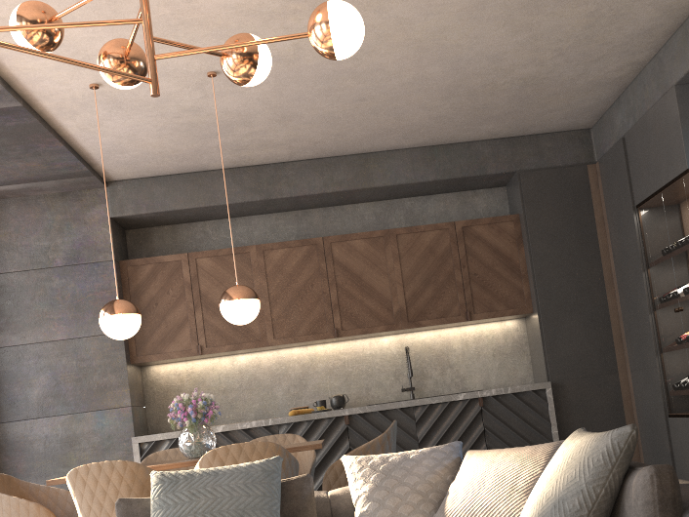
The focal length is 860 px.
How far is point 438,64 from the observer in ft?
18.7

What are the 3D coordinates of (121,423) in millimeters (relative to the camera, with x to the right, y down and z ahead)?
(-1787, 1329, 6940)

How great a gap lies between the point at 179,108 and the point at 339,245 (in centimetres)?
198

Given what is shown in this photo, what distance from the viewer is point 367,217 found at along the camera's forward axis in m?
7.75

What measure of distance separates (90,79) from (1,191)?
2.20 m

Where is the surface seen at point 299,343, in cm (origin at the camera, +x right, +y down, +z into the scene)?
(-38, 72, 729)

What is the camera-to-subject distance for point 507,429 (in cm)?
684

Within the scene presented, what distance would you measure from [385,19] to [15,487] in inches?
136

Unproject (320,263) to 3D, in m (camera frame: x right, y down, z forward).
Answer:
(-0.20, 0.05, 7.32)

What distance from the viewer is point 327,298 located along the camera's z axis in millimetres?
7268

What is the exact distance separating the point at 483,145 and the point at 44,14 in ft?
15.1

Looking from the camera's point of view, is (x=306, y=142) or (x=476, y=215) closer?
(x=306, y=142)

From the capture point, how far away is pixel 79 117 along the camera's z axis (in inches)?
231

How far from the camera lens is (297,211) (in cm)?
776

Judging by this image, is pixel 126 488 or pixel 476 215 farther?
pixel 476 215

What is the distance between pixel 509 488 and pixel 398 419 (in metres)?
3.88

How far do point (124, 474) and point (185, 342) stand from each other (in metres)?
3.08

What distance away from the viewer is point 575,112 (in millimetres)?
6954

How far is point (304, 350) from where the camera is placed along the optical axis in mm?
7535

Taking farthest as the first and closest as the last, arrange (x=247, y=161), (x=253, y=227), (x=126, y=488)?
(x=253, y=227) → (x=247, y=161) → (x=126, y=488)

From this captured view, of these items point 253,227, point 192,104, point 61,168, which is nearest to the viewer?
point 192,104

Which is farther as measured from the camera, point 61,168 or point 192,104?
point 61,168

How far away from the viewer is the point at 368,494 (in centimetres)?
331
